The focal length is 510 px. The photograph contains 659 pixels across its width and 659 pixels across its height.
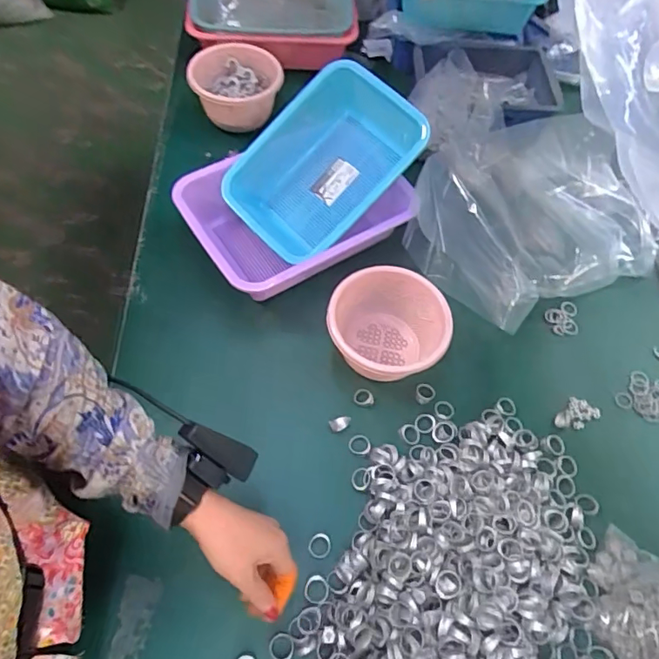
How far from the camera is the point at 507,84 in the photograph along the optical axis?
0.968 m

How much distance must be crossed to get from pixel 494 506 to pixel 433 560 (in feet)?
0.298

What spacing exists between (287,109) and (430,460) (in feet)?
1.781

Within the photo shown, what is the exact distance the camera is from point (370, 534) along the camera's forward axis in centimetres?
57.2

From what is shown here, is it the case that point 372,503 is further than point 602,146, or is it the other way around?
point 602,146

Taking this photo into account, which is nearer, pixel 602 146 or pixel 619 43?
pixel 619 43

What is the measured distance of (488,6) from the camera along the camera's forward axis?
2.873 feet

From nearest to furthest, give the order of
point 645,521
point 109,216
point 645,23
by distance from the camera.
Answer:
point 645,23 < point 645,521 < point 109,216

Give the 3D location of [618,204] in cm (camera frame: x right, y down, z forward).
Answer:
(43.8, -19.0, 77.5)

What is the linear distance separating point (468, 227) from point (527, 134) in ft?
0.587

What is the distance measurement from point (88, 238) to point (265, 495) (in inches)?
53.29

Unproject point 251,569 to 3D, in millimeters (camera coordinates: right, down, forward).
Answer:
(-70, 215, 458)

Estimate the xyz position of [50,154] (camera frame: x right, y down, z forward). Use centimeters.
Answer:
(-103.3, -64.9, 191.7)

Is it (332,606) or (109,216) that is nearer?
(332,606)

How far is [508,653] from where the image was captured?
0.481 m

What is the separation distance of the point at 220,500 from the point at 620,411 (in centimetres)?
53.5

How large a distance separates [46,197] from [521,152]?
60.85 inches

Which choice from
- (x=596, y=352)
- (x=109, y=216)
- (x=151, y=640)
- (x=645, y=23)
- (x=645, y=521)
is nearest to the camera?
(x=645, y=23)

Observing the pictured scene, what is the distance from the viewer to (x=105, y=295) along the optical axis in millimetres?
1596

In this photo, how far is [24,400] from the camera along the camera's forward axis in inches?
14.83

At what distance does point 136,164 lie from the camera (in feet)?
6.264

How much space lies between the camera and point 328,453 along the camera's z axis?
0.637 metres

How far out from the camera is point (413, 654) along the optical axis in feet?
1.588
